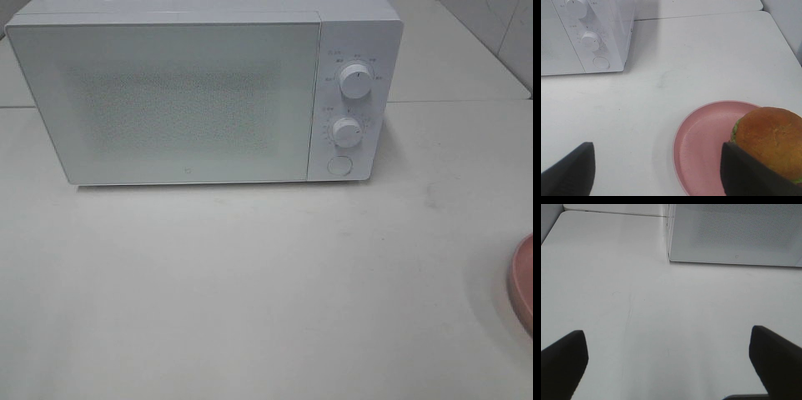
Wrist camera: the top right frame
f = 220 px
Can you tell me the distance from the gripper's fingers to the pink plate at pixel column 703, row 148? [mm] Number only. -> 287
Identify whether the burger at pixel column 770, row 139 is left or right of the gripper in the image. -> right
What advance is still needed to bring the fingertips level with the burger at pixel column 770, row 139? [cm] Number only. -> 14.9
